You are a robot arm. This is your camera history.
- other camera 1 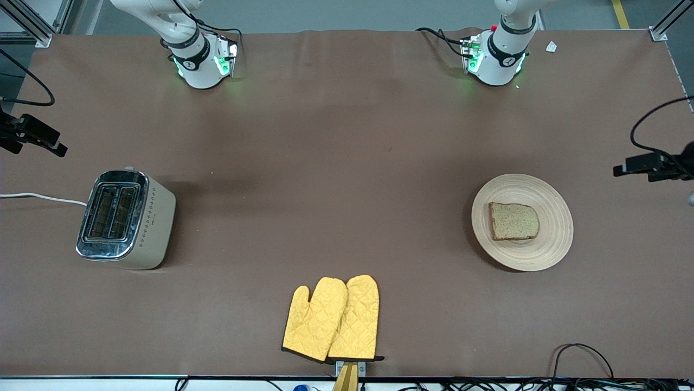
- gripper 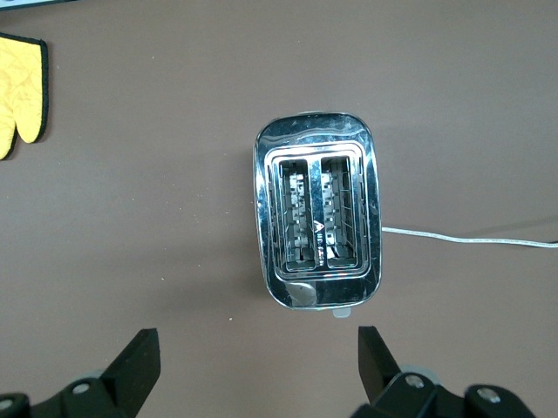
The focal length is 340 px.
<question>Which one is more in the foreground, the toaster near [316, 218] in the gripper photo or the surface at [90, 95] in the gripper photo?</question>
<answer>toaster near [316, 218] in the gripper photo</answer>
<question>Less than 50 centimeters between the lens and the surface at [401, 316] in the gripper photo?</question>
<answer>nope</answer>
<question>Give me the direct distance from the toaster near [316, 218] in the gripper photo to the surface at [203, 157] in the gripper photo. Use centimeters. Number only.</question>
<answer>27.8</answer>
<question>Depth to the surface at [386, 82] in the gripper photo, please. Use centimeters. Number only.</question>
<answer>57.6</answer>
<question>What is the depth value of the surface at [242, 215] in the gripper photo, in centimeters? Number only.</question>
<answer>60.3</answer>
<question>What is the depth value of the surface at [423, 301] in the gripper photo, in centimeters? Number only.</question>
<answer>59.8</answer>
